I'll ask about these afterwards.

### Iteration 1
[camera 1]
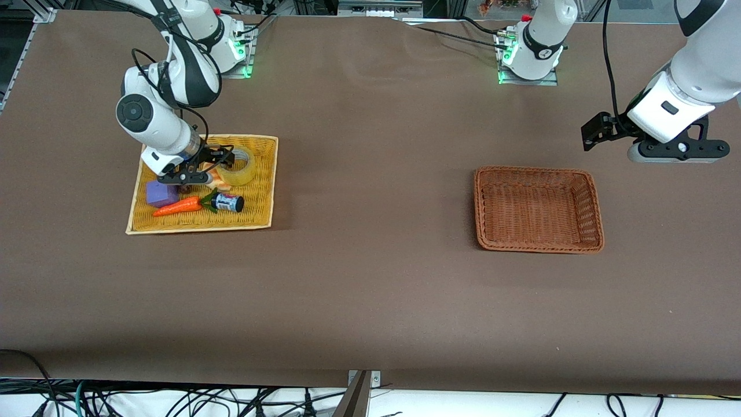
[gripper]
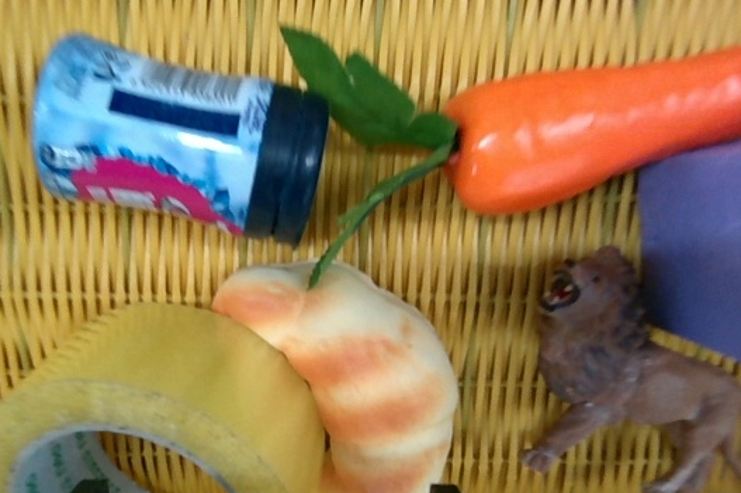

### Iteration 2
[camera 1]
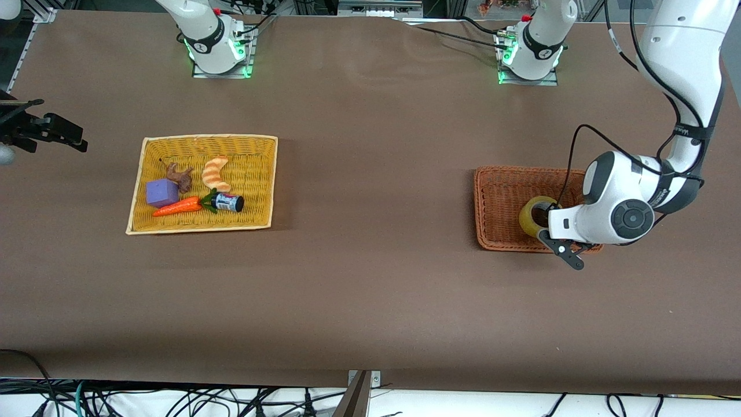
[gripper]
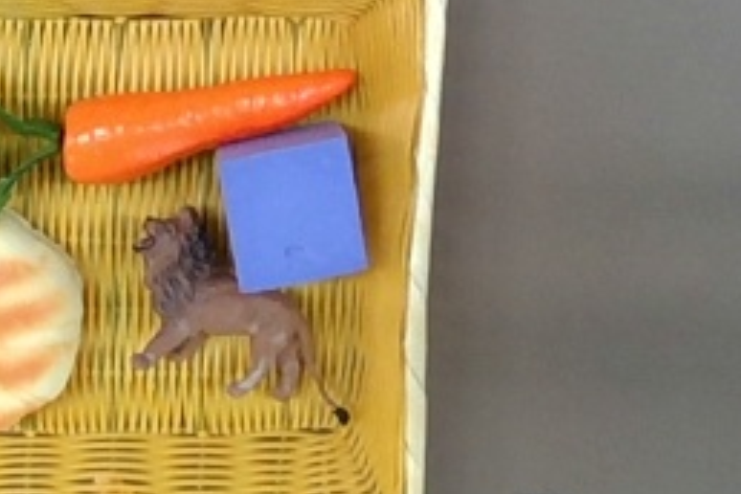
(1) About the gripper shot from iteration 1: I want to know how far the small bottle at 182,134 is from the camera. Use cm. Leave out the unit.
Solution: 14.7
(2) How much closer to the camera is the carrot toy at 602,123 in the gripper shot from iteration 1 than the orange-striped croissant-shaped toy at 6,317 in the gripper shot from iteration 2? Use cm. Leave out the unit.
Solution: 36.4
